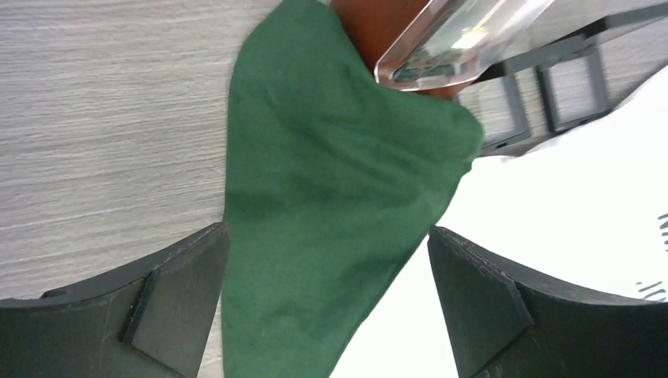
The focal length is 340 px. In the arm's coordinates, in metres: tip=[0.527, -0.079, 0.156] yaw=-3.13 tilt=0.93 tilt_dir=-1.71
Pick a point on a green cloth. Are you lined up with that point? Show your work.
Green cloth: at (354, 151)
Going straight down, the gripper lands at: (297, 220)
Offset right in the picture: about 0.041 m
Offset up in the picture: about 0.053 m
Picture right, in the arm's axes = (cos(yaw), sin(yaw)) = (cos(-3.13), sin(-3.13)) = (-1.000, -0.012)
Picture up, in the arm's axes = (-sin(yaw), cos(yaw)) = (0.012, -1.000)
Move = offset right * picture right + offset up * picture up = 0.041 * (-1.000, -0.012) + 0.053 * (0.012, -1.000) = (-0.040, -0.053) m
Goal = tip + move = (0.527, -0.079) + (-0.040, -0.053) = (0.487, -0.132) m
Length of the move = sqrt((-0.040)^2 + (-0.053)^2) = 0.066 m
Lined up (within 0.02 m)? 0.066 >= 0.02, so no
